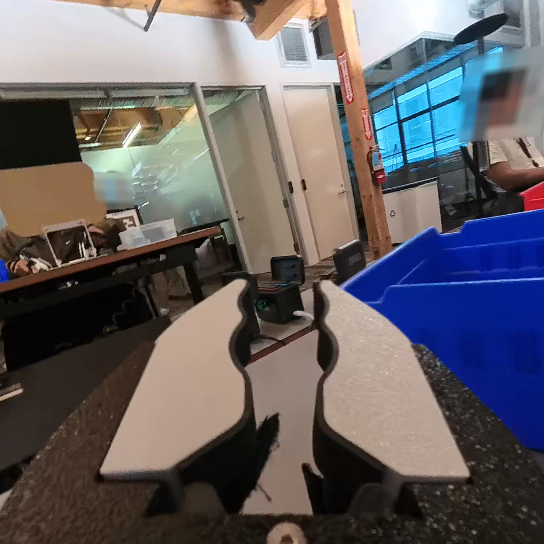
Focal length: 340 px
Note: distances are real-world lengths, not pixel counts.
distance from point (166, 152) to point (182, 326) is roughly 4.25 meters
Point (419, 159) and point (48, 444) sit about 5.75 meters from each other.
Point (130, 437) lies at a distance from point (178, 141) of about 4.39 meters.
Relative to the camera, point (166, 152) sits at a depth of 3.98 meters.
The distance from the camera to point (79, 90) is 3.50 meters.
